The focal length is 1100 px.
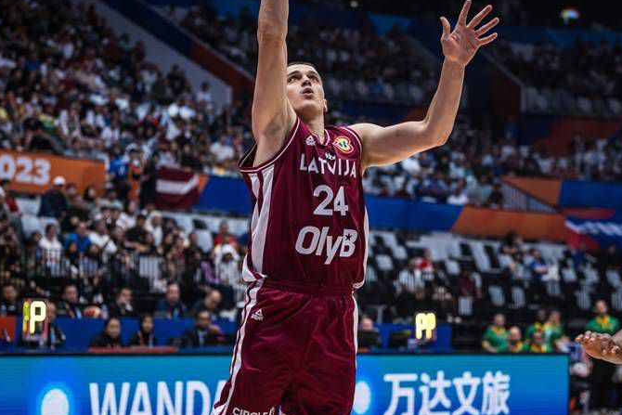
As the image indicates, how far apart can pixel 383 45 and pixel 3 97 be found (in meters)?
16.6

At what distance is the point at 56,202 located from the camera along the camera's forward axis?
57.0 ft

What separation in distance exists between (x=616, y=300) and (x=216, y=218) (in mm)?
9232

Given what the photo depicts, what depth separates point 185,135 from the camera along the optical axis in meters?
22.6

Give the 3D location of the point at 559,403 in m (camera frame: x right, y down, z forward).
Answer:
(3.56, 2.81, 15.80)

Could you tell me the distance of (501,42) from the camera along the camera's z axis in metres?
36.3

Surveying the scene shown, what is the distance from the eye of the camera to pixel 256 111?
15.9ft

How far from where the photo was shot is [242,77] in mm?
29320

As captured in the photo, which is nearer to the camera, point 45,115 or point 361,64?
point 45,115

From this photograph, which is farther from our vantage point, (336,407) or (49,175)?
(49,175)

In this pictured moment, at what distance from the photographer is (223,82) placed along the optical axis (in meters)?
29.3

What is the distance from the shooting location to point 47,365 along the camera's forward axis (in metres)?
10.5

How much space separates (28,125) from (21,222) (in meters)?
3.62

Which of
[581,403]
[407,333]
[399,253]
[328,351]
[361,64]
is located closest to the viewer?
[328,351]

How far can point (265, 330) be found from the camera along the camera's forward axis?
4.85m

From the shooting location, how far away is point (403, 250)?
23.0m

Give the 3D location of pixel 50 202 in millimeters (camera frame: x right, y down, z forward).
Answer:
(-4096, -74, 17357)

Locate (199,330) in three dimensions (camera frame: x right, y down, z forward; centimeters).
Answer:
(-140, 153, 1380)

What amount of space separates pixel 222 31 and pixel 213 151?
8.78 m

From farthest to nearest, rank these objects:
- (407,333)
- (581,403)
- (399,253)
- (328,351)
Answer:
(399,253), (581,403), (407,333), (328,351)

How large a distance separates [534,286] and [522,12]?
55.6 ft

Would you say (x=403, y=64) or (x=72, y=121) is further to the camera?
(x=403, y=64)

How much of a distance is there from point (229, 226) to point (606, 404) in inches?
302
